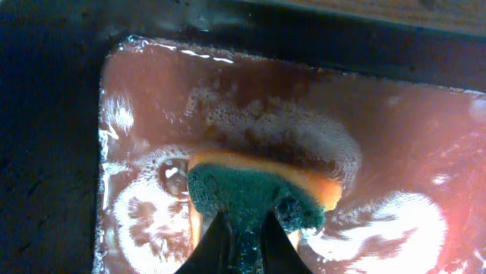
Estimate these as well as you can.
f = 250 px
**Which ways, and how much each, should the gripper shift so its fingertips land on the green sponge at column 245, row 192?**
right 0.2 cm, up 1.9 cm, back 0.4 cm

